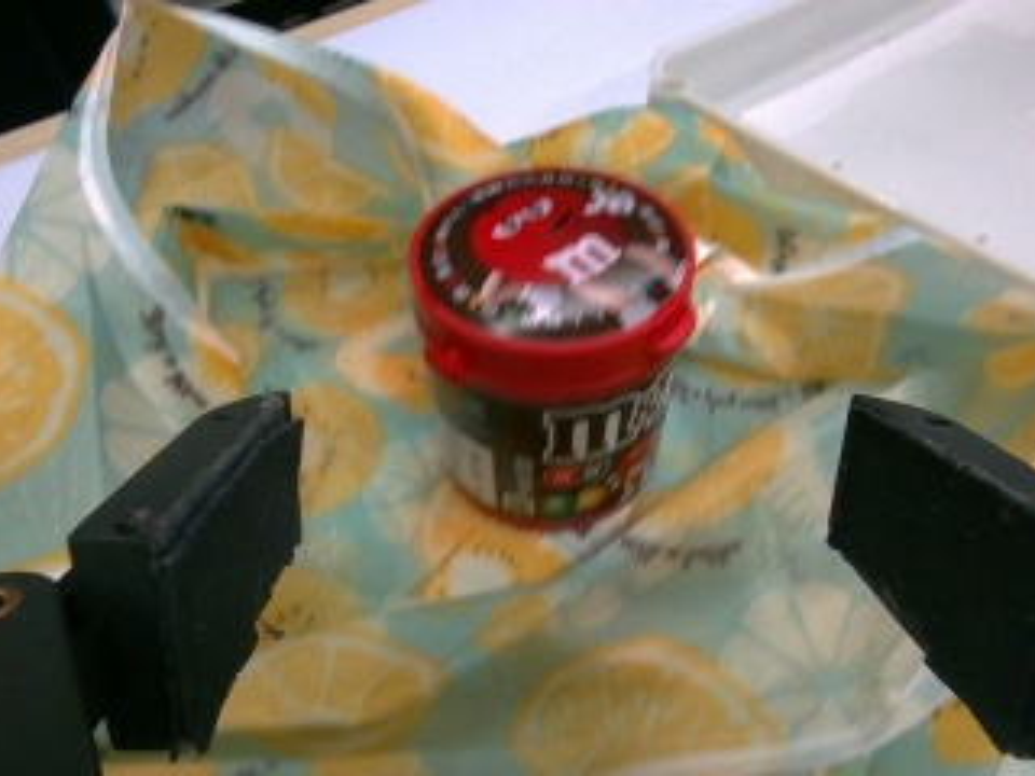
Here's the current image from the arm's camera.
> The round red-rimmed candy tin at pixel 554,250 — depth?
15.4 centimetres
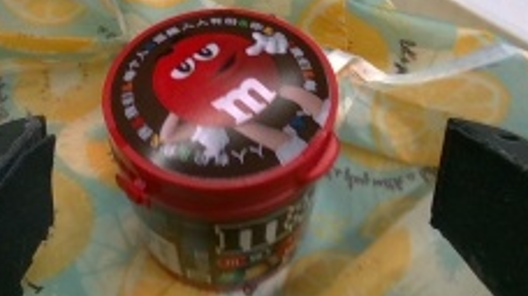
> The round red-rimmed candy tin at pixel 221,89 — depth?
13.5 centimetres
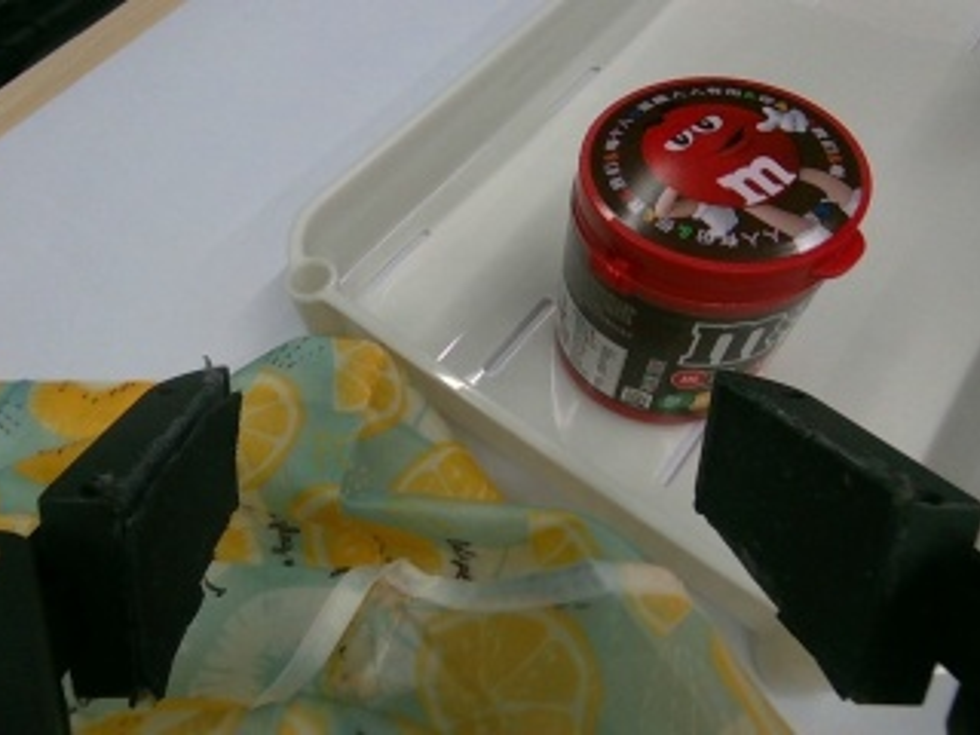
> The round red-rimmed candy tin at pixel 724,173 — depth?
14.9 centimetres
